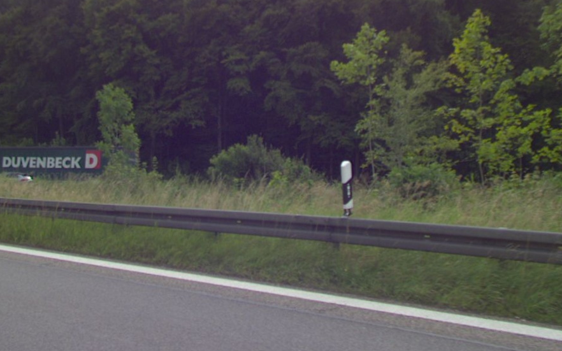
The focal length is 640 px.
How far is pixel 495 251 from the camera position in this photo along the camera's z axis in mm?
6738

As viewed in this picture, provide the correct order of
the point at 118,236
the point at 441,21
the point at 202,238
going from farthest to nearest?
the point at 441,21
the point at 118,236
the point at 202,238

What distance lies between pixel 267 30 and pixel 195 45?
892 cm

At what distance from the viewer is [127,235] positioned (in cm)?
966

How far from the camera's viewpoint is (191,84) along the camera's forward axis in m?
75.9

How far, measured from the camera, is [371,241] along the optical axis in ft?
24.7

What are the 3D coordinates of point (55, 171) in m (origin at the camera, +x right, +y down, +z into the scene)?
(-18.10, -0.28, 49.44)

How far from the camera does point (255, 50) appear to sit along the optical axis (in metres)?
73.9

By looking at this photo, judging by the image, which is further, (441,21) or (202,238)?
(441,21)

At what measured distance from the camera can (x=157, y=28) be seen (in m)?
77.0

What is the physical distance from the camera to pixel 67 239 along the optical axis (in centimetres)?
1015

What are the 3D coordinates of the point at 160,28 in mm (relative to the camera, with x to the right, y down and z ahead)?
(-14814, -17607, 76422)

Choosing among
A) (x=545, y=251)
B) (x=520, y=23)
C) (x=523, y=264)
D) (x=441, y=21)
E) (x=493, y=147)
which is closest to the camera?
(x=545, y=251)

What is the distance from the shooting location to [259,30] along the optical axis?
74.5 meters

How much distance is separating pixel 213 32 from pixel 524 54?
37.2m

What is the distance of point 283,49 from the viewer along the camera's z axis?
2925 inches

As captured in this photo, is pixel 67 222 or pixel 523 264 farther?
pixel 67 222

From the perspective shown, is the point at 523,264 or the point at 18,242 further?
the point at 18,242

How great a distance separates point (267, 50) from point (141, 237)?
217 ft

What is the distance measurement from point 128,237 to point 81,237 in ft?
3.48

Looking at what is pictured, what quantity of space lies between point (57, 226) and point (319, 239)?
4.92 m

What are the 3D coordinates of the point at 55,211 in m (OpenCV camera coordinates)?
(-4.05, 0.64, 11.10)

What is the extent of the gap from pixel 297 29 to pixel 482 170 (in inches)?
2156
